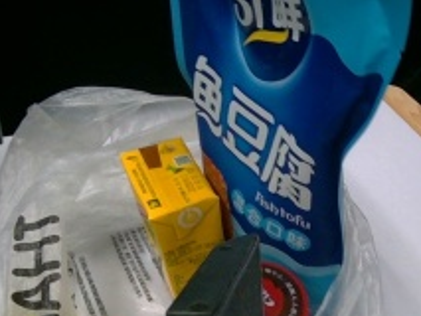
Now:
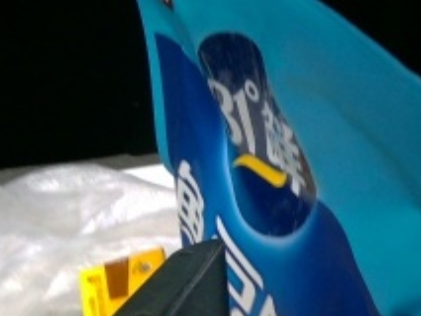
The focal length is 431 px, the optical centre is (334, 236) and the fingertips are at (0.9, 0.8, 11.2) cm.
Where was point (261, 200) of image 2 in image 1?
[268, 56]
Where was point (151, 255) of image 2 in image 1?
[173, 140]
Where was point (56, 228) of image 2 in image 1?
[83, 141]
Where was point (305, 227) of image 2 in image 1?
[304, 59]
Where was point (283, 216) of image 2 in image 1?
[287, 59]
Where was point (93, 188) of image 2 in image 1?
[114, 102]
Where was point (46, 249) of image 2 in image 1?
[75, 160]
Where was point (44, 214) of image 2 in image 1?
[73, 128]
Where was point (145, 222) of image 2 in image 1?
[160, 127]
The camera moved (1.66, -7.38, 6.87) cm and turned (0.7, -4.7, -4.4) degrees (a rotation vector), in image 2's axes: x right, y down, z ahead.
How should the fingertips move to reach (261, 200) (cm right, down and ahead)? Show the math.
In image 1: (268, 56)
Lens distortion: small
With the camera's turn undone = (268, 56) rotated by (-0.7, 4.7, 4.4) degrees = (318, 60)
Parallax in y = 60 - 200 = -140 px
Pixels from centre = 60 - 236 = -176 px
Depth = (focal length * move down - pixels from centre * move ahead) / parallax = (431 * (-7.38) - (-176) * 6.87) / (-140) = (-3180.78 - (-1209.12)) / (-140) = -1971.66 / (-140) = 14.1 cm
Right of the camera = (x - centre x) * depth / focal length = (261 - 334) * 14.1 / 431 = -2.4 cm
Down from the camera = (y - centre y) * depth / focal length = (200 - 236) * 14.1 / 431 = -1.2 cm
From the fingertips = (right, down, depth) - fingertips = (-2.4, -1.2, 14.1) - (0.9, 0.8, 11.2) = (-3.3, -2.0, 2.9) cm
Is that point where the fingertips would close? no
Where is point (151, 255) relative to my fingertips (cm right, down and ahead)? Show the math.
In image 1: (173, 140)
Lens distortion: small
With the camera's turn undone = (173, 140) rotated by (-0.7, 4.7, 4.4) degrees = (220, 138)
Parallax in y = 138 - 255 = -117 px
Pixels from centre = 138 - 236 = -98 px
Depth = (focal length * move down - pixels from centre * move ahead) / parallax = (431 * (-7.38) - (-98) * 6.87) / (-117) = (-3180.78 - (-673.26)) / (-117) = -2507.52 / (-117) = 21.4 cm
Right of the camera = (x - centre x) * depth / focal length = (151 - 334) * 21.4 / 431 = -9.1 cm
Down from the camera = (y - centre y) * depth / focal length = (255 - 236) * 21.4 / 431 = 0.9 cm
From the fingertips = (right, down, depth) - fingertips = (-9.1, 0.9, 21.4) - (0.9, 0.8, 11.2) = (-10.0, 0.1, 10.2) cm
Is that point where the fingertips would close? no
